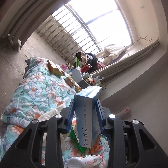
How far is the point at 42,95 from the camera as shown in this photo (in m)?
0.257

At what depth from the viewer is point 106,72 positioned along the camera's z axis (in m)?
1.620

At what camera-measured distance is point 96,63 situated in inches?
71.04

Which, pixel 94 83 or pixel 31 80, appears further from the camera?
pixel 94 83

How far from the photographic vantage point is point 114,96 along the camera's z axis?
61.54 inches

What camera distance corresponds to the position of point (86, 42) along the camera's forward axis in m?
2.089

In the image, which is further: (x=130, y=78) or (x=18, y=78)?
(x=130, y=78)

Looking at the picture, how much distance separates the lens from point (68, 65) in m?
2.193

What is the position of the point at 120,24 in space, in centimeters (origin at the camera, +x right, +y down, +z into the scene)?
(124.5, -202.6, 191.4)

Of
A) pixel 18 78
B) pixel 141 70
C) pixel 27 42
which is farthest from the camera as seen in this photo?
pixel 141 70

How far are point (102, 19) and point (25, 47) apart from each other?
7.217ft

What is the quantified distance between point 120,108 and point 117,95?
20.33 inches

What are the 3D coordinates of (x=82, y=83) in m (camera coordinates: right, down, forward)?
(-0.029, -0.013, 1.215)

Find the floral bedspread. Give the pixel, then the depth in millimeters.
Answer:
(36, 90), 240 millimeters

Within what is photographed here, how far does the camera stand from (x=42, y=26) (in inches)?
57.62

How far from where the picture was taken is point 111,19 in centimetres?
178.3

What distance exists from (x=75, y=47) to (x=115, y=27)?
1.526 m

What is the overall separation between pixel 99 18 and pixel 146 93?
8.108 ft
